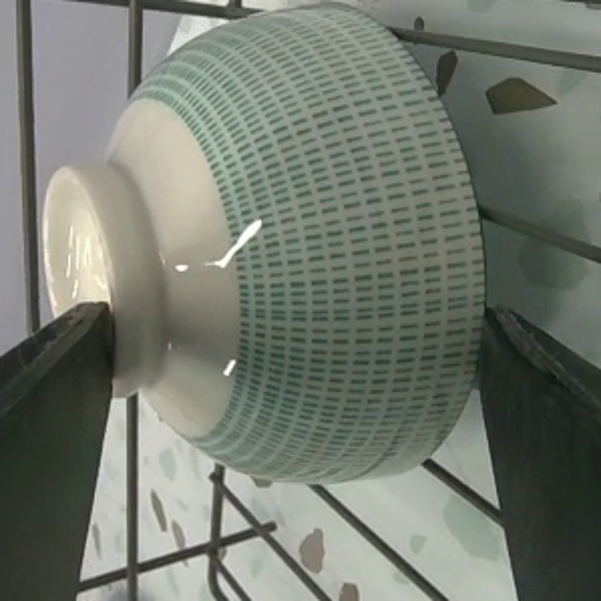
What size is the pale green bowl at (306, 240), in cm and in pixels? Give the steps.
Real span: about 8.6 cm
Edges: (228, 23), (294, 481)
Span in the image = sqrt((294 - 228)^2 + (481 - 23)^2) = 463 px
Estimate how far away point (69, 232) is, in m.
0.152
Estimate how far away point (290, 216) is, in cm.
12.8
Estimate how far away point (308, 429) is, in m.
0.137
